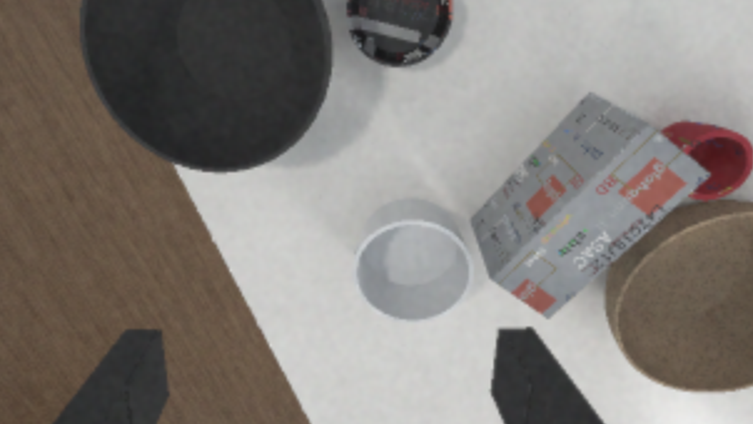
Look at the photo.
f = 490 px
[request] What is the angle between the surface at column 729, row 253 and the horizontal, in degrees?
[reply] 0
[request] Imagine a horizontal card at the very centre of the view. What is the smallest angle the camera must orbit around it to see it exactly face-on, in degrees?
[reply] 26
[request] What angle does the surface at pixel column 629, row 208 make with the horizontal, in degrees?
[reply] 0
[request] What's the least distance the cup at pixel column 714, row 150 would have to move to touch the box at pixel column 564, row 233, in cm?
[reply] 0.7
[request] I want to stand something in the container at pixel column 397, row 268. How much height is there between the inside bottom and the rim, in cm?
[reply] 4.2
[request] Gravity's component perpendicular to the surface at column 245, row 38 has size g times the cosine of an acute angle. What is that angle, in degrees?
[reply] 0
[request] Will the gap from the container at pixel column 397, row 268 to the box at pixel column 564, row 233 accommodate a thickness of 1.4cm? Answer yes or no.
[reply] No
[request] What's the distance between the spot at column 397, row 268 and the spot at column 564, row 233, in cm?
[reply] 14.7
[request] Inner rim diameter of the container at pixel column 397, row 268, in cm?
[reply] 8.0
